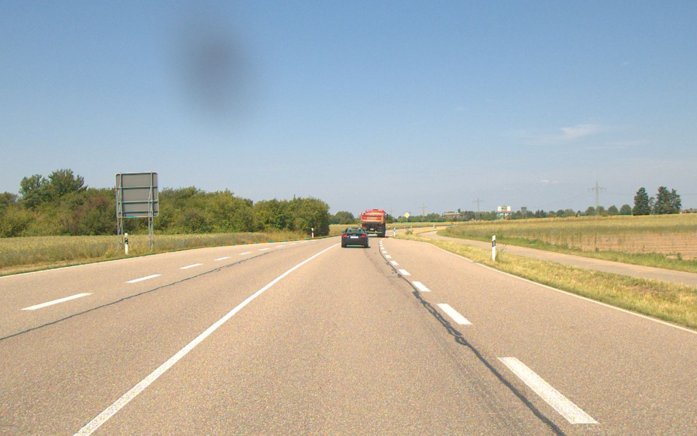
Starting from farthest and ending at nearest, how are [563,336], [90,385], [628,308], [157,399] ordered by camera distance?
[628,308] > [563,336] > [90,385] > [157,399]

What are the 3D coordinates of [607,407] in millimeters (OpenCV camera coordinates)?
(2185, 1526, 6240)

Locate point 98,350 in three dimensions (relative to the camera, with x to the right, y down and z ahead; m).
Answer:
(-3.01, 1.52, 8.89)

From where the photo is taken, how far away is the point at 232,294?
16141 mm

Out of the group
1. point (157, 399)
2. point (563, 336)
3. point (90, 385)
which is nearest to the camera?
point (157, 399)

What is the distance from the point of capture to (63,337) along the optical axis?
9930mm

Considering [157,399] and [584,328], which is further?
[584,328]

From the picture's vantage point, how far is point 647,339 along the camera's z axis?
1039cm

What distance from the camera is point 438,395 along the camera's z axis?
678 centimetres

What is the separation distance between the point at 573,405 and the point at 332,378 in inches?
90.9

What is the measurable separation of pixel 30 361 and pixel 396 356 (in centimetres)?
412

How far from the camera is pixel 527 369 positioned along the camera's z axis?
314 inches

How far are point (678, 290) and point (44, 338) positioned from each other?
47.3 feet

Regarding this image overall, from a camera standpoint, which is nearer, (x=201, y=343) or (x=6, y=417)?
(x=6, y=417)

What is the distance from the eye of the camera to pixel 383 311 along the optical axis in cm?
1315

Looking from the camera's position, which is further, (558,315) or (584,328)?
(558,315)

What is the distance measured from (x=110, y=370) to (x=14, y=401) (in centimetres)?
144

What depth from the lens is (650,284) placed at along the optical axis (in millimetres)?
19742

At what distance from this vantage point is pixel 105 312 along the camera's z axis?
41.7 ft

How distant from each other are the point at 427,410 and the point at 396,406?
0.98ft

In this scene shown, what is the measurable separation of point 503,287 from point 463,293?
8.83 ft

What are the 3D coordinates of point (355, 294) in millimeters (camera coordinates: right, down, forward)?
(158, 1628, 16441)

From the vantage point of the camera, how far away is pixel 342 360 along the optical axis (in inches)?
331
